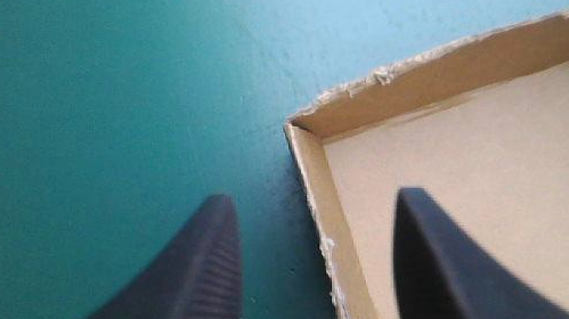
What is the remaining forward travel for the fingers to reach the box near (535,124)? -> ~23.2 centimeters
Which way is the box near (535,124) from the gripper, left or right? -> right
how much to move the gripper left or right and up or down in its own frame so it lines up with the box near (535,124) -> 14.7 centimeters right; 8.3 centimeters down
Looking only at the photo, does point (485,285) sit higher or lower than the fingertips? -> lower
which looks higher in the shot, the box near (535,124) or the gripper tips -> the box near (535,124)
